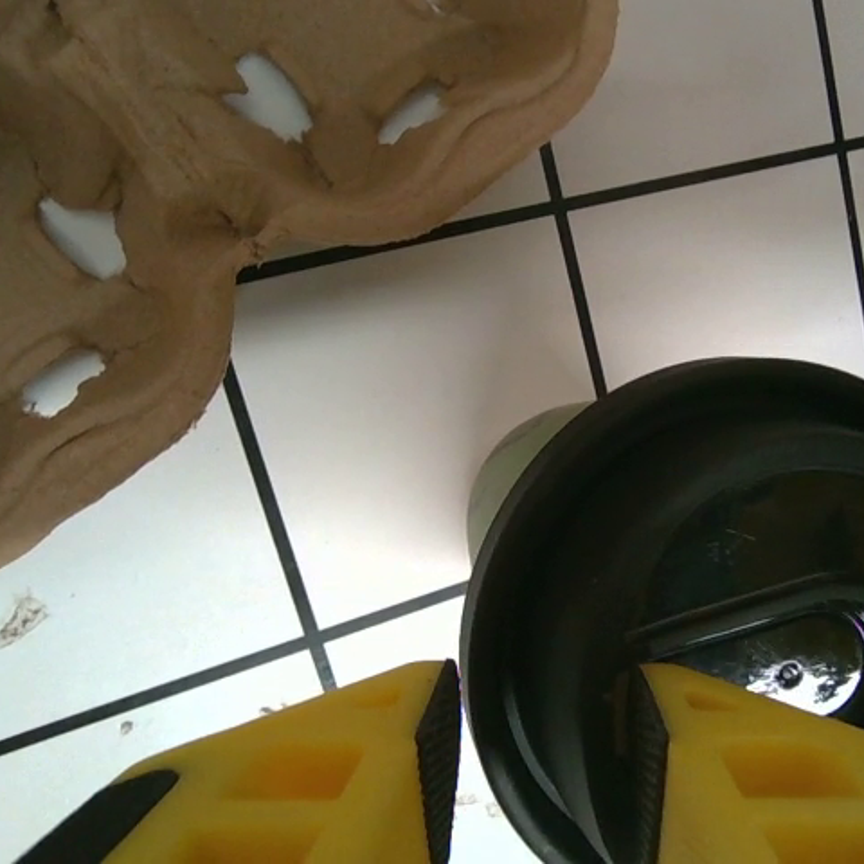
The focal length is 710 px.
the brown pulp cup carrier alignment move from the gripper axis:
Left 9 centimetres / up 7 centimetres.
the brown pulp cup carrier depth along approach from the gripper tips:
8 centimetres.
